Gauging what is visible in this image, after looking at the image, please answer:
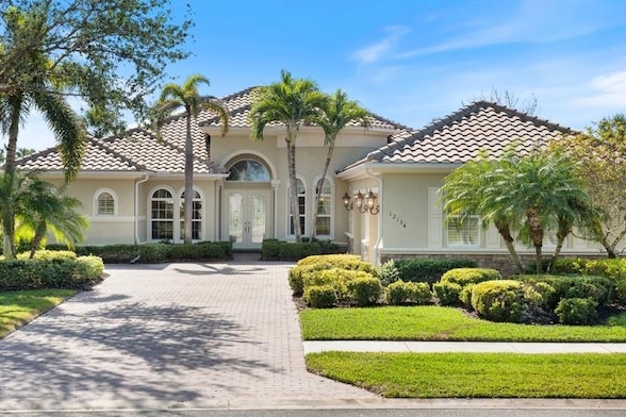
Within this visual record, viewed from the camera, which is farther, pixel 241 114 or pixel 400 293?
pixel 241 114

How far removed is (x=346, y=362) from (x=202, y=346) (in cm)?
243

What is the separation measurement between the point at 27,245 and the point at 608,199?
59.6 feet

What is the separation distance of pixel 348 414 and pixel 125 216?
1813cm

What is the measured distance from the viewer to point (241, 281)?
16939mm

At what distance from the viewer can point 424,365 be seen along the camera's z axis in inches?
312

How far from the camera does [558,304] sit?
36.5 ft

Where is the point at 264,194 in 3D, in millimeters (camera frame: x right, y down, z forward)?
(-2135, -634, 26302)

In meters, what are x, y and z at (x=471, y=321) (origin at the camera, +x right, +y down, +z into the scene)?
(2.84, 2.04, 10.68)

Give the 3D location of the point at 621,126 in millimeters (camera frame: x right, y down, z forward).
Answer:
(7971, -2134, 15345)

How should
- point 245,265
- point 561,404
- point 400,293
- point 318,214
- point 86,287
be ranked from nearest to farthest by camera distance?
point 561,404
point 400,293
point 86,287
point 245,265
point 318,214

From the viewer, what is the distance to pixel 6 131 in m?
18.1

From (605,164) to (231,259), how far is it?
14124mm

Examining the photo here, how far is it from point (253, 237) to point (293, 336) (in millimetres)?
16708

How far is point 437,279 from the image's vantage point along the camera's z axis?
14784 millimetres

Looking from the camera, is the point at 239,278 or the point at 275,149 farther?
the point at 275,149

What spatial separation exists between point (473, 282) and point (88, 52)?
9867mm

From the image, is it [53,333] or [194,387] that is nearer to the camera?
[194,387]

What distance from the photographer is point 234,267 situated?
20.6 meters

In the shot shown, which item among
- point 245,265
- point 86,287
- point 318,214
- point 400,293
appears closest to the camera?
point 400,293

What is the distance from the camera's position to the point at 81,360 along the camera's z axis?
8.42m

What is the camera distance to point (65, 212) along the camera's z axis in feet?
52.6

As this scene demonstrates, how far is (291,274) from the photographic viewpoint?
14.7 m
